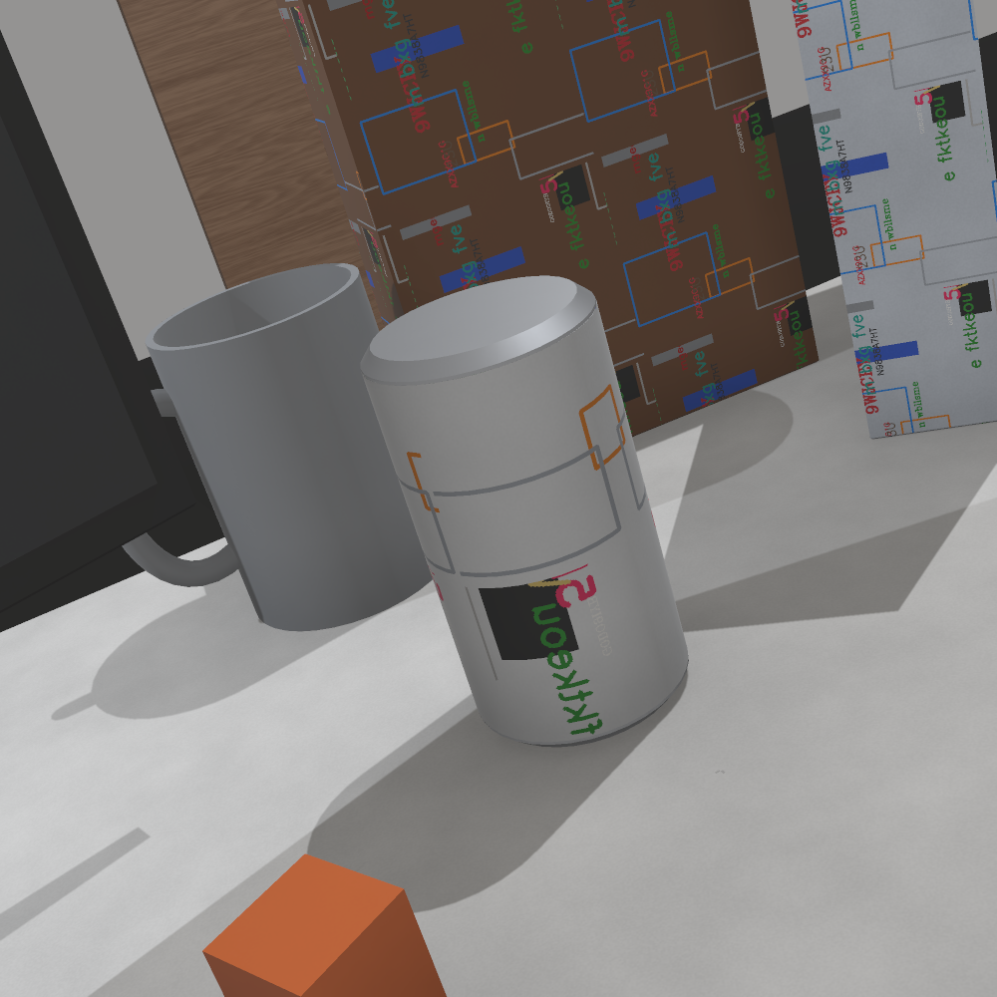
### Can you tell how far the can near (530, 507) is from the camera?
13.7 in.

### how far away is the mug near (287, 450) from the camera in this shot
18.2 in.

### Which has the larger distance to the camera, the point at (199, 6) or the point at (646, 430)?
The point at (199, 6).

